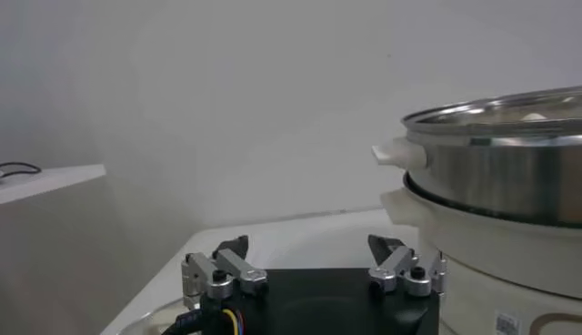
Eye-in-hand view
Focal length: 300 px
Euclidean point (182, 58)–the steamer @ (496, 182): 61.8 cm.
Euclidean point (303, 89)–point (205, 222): 38.2 cm.
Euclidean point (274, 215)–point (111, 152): 40.8 cm.
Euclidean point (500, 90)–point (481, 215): 50.4 cm.
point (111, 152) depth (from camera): 69.6 cm.
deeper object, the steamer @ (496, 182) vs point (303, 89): Point (303, 89).
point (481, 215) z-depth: 22.5 cm.
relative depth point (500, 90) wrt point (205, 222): -12.0 cm.
